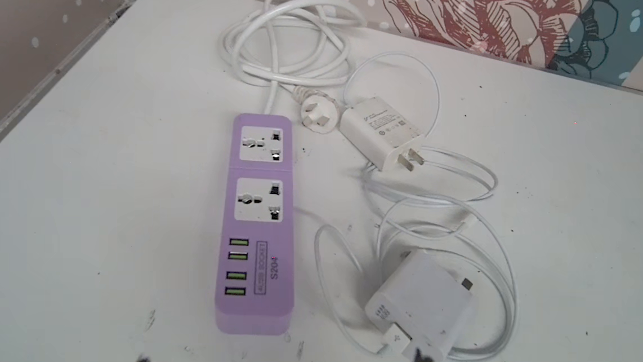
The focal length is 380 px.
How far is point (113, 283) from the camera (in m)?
0.26
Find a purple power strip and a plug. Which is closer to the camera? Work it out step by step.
Purple power strip: pixel (254, 278), depth ≈ 23.7 cm
Plug: pixel (375, 127), depth ≈ 32.6 cm
Compare the depths: 23.7 < 32.6
Closer to the camera: purple power strip
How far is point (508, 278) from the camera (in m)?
0.28
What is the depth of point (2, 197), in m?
0.29
